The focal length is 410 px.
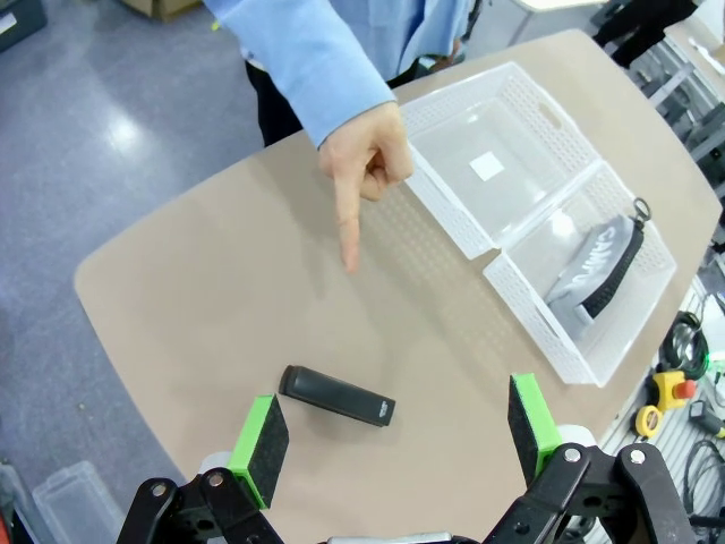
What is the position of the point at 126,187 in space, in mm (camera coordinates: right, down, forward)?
(-916, -353, 1373)

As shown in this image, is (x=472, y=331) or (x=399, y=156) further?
(x=472, y=331)

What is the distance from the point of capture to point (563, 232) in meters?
0.58

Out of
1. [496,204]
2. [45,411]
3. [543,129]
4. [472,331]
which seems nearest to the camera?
[472,331]

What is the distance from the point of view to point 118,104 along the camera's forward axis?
1471 millimetres

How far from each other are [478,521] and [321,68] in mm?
519

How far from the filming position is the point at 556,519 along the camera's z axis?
0.07m

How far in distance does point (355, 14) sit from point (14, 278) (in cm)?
152.1

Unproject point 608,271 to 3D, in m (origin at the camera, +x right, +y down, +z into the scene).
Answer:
(0.314, -0.010, 0.464)

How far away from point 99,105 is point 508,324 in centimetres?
186.1

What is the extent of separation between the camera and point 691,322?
0.73m

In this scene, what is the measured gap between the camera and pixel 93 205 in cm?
132.1

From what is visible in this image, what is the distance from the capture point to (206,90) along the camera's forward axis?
5.179 ft

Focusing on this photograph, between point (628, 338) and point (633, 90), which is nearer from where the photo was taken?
point (628, 338)

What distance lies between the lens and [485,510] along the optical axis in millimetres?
429

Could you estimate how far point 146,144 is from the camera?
144.4 cm

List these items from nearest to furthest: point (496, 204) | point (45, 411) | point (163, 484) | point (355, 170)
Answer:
point (163, 484) < point (355, 170) < point (496, 204) < point (45, 411)

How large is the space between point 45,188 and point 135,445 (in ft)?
3.55

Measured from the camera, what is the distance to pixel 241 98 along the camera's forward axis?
159.8cm

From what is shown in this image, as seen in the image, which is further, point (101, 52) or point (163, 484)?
point (101, 52)

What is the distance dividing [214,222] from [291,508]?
0.34m

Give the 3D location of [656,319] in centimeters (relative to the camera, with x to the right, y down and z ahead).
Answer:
(50.2, 6.8, 58.1)

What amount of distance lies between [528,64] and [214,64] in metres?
1.49
